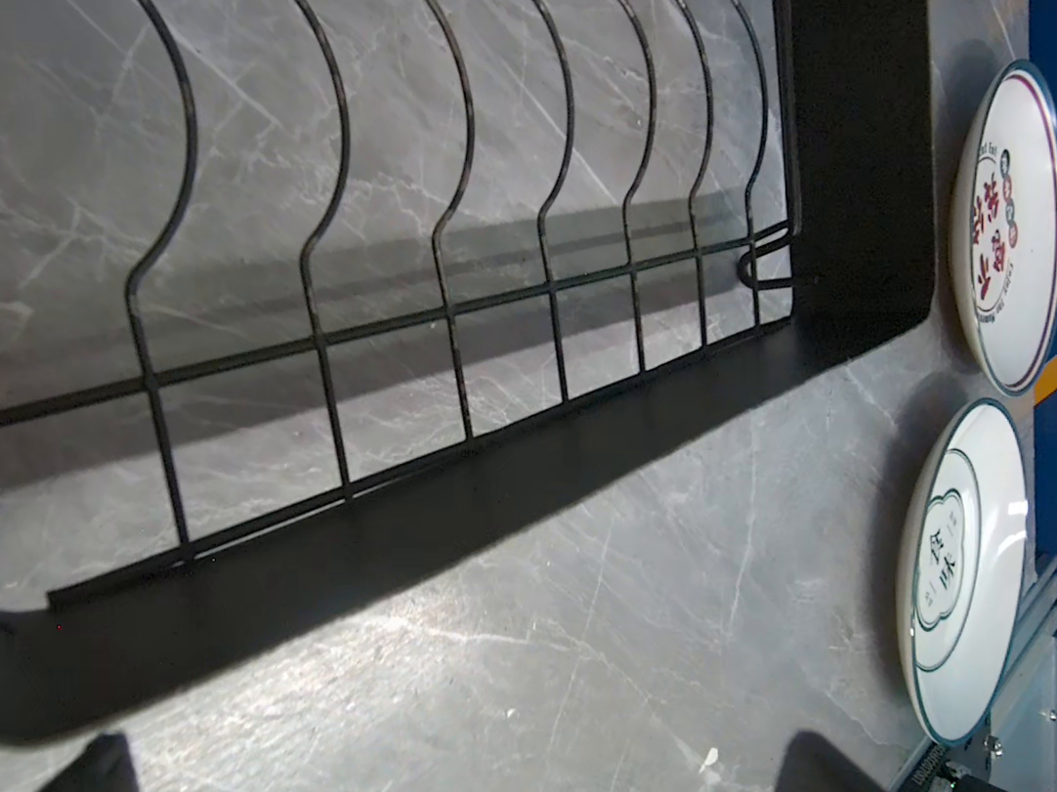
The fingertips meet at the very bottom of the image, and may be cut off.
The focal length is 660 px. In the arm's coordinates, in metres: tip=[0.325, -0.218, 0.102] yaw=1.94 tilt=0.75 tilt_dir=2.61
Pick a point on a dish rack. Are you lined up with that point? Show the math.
Dish rack: pixel (866, 162)
Where the gripper would land, going straight down: (260, 604)
Gap right in the image ≈ 0.203 m
Gap up in the image ≈ 0.126 m
Image right, in the arm's axes = (cos(yaw), sin(yaw)) = (cos(1.94), sin(1.94)) = (-0.361, 0.933)
Image up, in the arm's axes = (-sin(yaw), cos(yaw)) = (-0.933, -0.361)
Move = gap right × image right + gap up × image up = 0.203 × (-0.361, 0.933) + 0.126 × (-0.933, -0.361) = (-0.191, 0.144) m
Target = tip + move = (0.325, -0.218) + (-0.191, 0.144) = (0.134, -0.074) m
Length of the move = √((-0.191)² + 0.144²) = 0.239 m
Lined up (within 0.02 m)? 0.239 ≥ 0.02, so no
